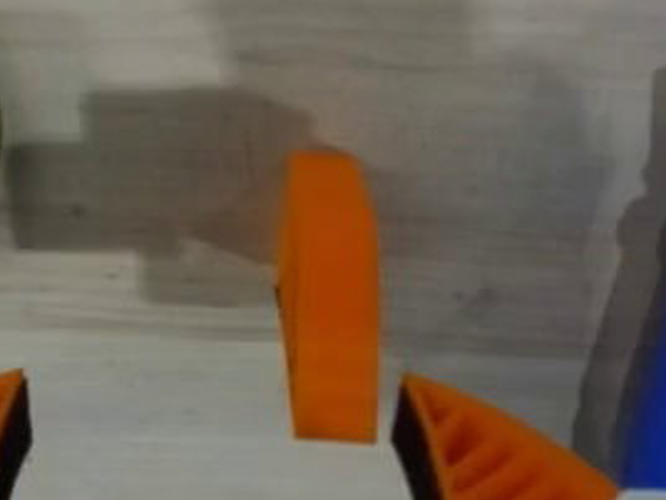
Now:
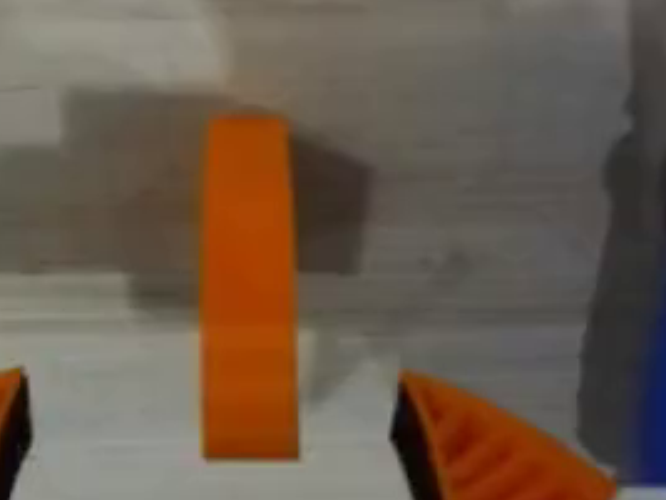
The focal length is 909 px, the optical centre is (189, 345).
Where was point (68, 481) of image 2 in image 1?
[109, 473]
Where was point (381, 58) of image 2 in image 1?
[443, 115]
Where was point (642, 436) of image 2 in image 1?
[629, 458]
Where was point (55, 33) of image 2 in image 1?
[168, 66]
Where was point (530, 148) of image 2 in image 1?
[558, 202]
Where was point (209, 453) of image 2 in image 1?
[302, 432]
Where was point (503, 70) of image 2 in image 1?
[543, 135]
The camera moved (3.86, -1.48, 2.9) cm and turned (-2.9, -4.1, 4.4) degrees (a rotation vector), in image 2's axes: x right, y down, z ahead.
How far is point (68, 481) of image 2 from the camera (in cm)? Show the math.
Same point in image 1: (109, 473)
Lens distortion: small
With the camera's turn undone = (109, 473) rotated by (2.9, 4.1, -4.4) degrees = (183, 429)
Parallax in x = 183 - 68 = 115 px
Pixels from centre = 183 - 189 = -6 px
Depth = (focal length * move right - pixels from centre * move ahead) / parallax = (909 * 3.86 - (-6) * 2.9) / 115 = (3508.74 - (-17.4)) / 115 = 3526.14 / 115 = 30.7 cm
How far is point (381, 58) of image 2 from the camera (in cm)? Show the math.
Same point in image 1: (443, 115)
Lens distortion: small
With the camera's turn undone = (443, 115) rotated by (2.9, 4.1, -4.4) degrees = (498, 37)
Parallax in x = 498 - 381 = 117 px
Pixels from centre = 498 - 189 = 309 px
Depth = (focal length * move right - pixels from centre * move ahead) / parallax = (909 * 3.86 - 309 * 2.9) / 117 = (3508.74 - 896.1) / 117 = 2612.64 / 117 = 22.3 cm
